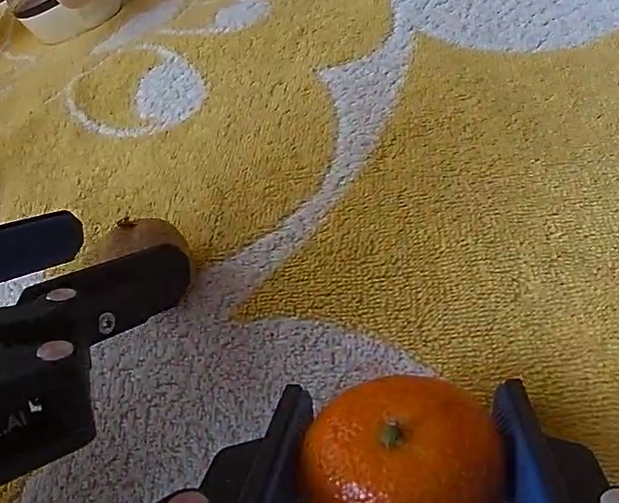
**Question:** Need depth of the spot at [541, 101] from the camera. A rough figure will do.
**Answer:** Looking through the camera, the spot at [541, 101] is about 177 millimeters away.

**Question:** am i right that the spot at [414, 10] is further from camera than the spot at [71, 109]
Return a boolean.
**Answer:** false

**Question:** I need to know which of the spot at [298, 72] and the spot at [365, 152] is farther from the camera.
**Answer:** Of the pair the spot at [298, 72] and the spot at [365, 152], the one farther out is the spot at [298, 72].

